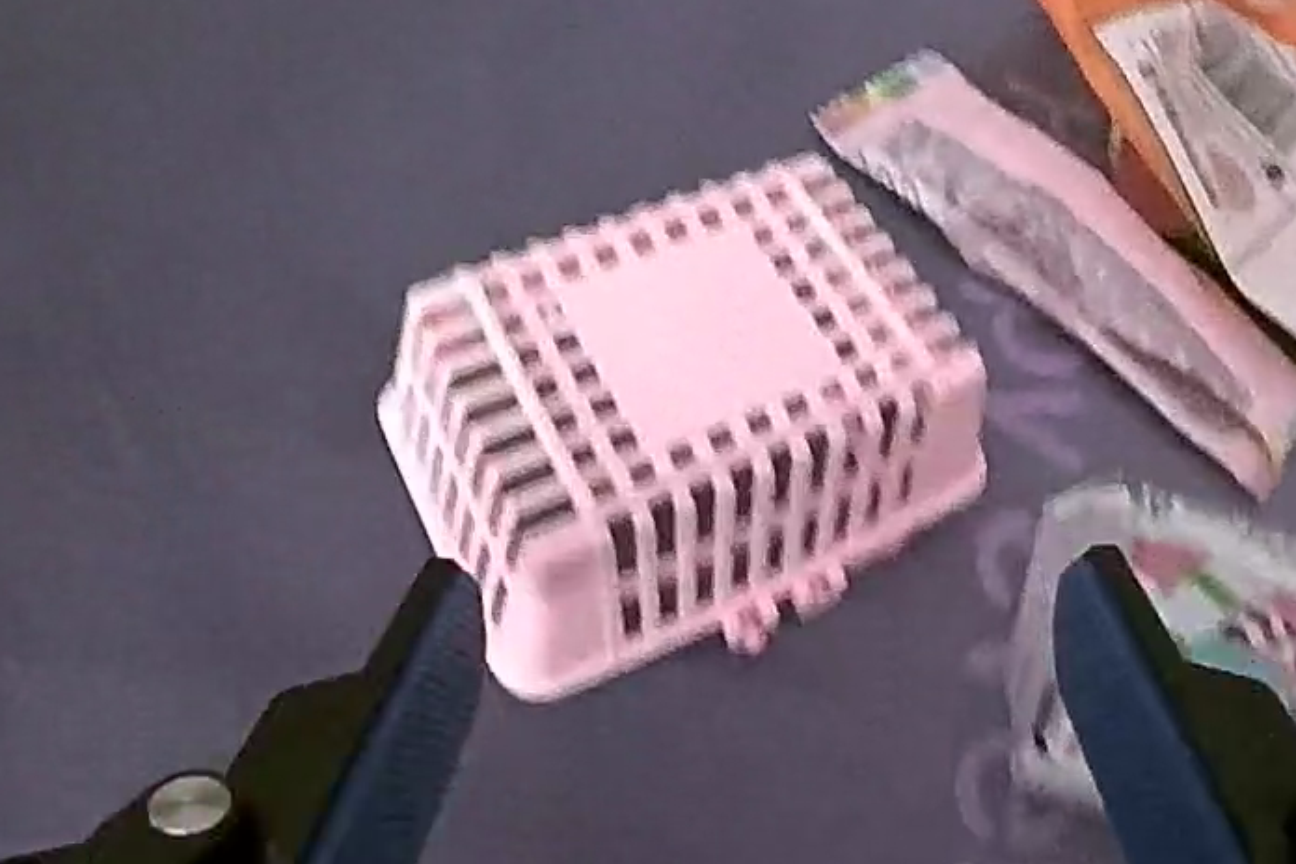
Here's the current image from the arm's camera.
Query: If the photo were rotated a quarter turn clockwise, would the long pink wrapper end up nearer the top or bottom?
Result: Bottom.
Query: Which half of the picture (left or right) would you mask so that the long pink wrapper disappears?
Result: Right.
